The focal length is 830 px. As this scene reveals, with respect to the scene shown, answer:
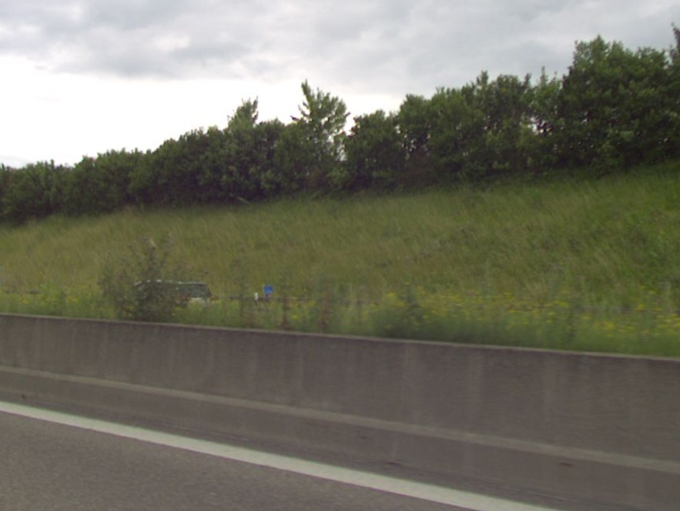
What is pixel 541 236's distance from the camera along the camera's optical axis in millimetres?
37051

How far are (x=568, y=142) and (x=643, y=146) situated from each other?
11.4 feet

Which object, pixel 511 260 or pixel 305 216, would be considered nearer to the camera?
pixel 511 260

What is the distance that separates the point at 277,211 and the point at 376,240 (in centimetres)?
1095

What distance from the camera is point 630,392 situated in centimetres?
529

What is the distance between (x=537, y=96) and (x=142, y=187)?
3064 cm

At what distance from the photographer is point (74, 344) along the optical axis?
869 centimetres

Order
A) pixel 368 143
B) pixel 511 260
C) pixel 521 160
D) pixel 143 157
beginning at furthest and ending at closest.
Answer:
1. pixel 143 157
2. pixel 368 143
3. pixel 521 160
4. pixel 511 260

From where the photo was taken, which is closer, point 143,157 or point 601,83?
point 601,83

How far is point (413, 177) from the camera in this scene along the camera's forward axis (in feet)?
159

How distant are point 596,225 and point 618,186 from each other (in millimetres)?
4724

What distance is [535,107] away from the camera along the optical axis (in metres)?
43.1

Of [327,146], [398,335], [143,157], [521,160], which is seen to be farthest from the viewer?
[143,157]

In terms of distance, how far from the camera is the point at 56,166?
7237cm

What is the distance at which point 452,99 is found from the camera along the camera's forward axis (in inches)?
1823

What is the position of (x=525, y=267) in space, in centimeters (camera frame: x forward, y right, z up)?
(3533, 770, -50)

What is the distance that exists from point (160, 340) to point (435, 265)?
3038 cm

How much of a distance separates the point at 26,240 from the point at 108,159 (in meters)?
9.28

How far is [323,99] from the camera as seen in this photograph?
54.8m

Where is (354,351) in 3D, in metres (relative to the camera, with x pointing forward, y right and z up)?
(6.56, 0.11, -0.73)

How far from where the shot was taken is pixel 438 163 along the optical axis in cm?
4678

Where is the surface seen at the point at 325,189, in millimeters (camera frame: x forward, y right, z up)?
(51800, -929, 4030)
